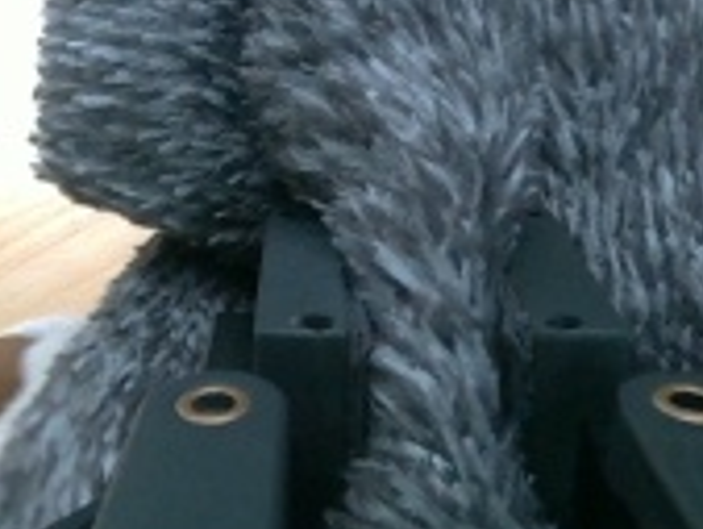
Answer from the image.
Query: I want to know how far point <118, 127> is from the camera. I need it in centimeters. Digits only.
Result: 11.3
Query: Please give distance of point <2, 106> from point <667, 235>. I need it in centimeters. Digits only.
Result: 27.4
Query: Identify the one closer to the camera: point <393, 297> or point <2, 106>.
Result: point <393, 297>
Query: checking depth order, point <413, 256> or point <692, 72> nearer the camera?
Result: point <413, 256>
